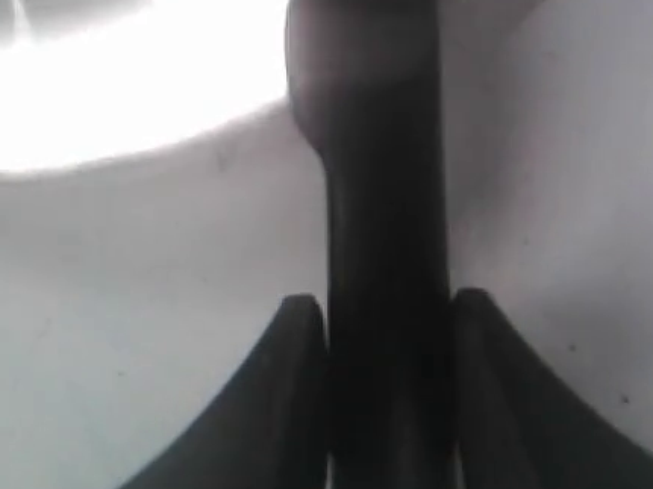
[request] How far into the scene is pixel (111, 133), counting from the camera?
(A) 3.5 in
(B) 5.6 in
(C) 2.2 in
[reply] (B) 5.6 in
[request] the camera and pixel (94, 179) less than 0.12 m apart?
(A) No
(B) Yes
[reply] (A) No
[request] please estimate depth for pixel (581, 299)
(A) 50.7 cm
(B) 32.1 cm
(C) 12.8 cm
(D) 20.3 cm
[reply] (C) 12.8 cm
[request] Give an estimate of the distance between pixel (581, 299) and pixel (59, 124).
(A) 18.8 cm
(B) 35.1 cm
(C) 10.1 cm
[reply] (C) 10.1 cm
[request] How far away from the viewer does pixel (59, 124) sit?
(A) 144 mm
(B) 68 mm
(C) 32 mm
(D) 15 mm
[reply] (A) 144 mm
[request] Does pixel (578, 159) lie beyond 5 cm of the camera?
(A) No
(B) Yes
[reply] (B) Yes
